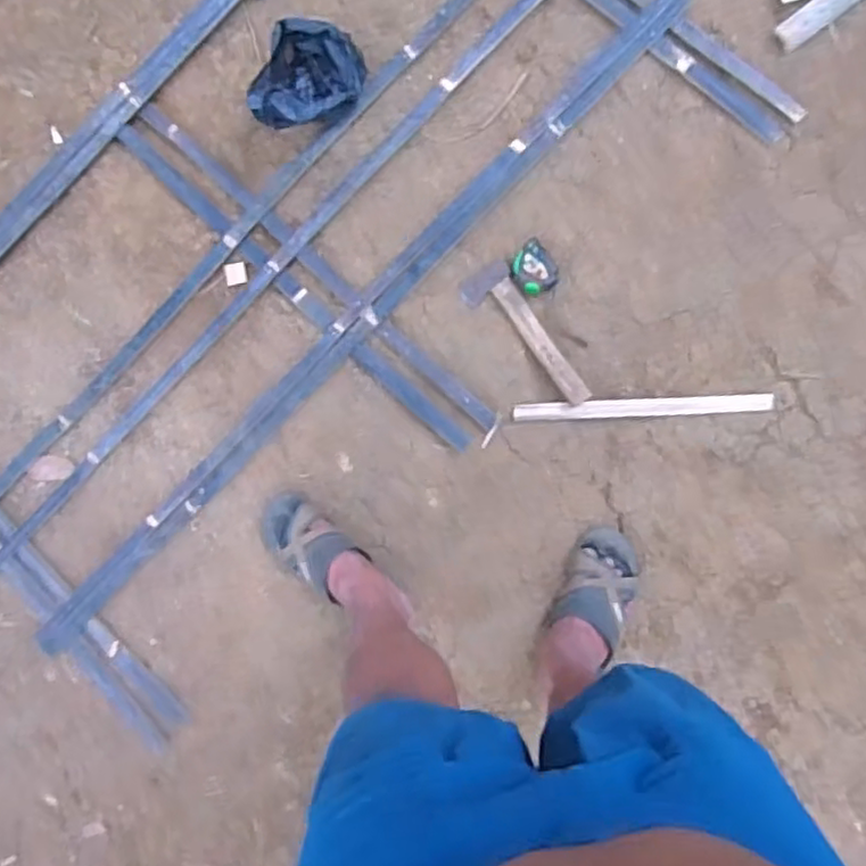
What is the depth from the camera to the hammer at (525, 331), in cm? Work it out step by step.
Opposite edges: (481, 269), (572, 405)
Physical size across the line of sight: about 26.6 cm
Apparent size = sqrt((572 - 481)^2 + (405 - 269)^2) = 164 px
Focal length: about 720 px
Distance = focal length * physical size / apparent size = 720 * 26.6 / 164 = 116.8 cm
